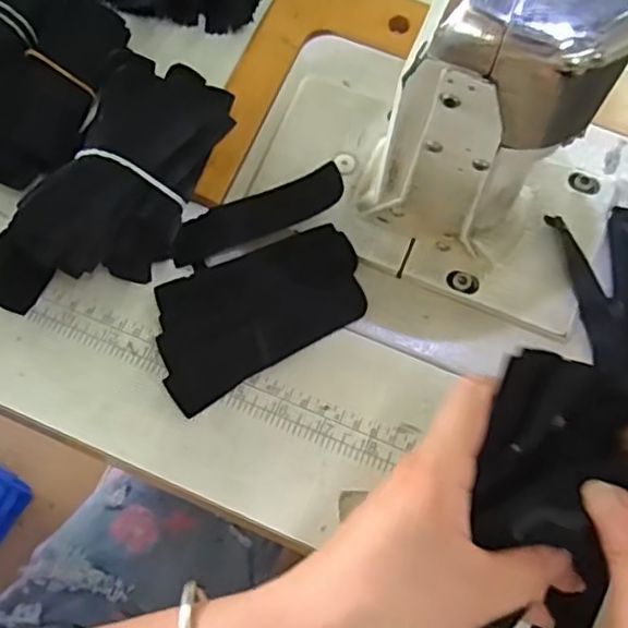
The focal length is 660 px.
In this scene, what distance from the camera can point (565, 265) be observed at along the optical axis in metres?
0.37

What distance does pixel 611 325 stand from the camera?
1.190 ft

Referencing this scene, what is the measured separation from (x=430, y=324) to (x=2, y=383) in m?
0.23

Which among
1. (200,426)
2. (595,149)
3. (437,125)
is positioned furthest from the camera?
(595,149)

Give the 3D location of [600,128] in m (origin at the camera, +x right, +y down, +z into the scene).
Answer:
(0.176, -0.115, 0.408)

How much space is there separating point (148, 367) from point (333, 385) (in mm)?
100

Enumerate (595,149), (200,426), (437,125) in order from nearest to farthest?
(437,125) < (200,426) < (595,149)

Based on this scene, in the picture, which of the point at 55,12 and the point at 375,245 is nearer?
the point at 375,245

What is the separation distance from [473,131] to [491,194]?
50 mm

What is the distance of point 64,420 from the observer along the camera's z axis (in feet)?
1.12

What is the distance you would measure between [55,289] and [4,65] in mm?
133

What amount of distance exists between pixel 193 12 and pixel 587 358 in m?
0.35

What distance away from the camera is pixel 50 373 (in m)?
0.35

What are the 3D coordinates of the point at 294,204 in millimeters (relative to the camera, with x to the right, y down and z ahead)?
(-11, -63, 378)

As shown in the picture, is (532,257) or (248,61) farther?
(248,61)

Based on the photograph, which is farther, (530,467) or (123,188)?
(123,188)

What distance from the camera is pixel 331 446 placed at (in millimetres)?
346

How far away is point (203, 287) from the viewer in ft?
1.21

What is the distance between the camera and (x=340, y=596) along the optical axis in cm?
24.5

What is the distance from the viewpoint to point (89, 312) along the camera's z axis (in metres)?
0.37

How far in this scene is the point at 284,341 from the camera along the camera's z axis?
36.1 cm

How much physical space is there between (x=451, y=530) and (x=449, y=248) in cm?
16.6

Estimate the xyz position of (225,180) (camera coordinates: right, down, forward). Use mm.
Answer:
(-54, -82, 405)
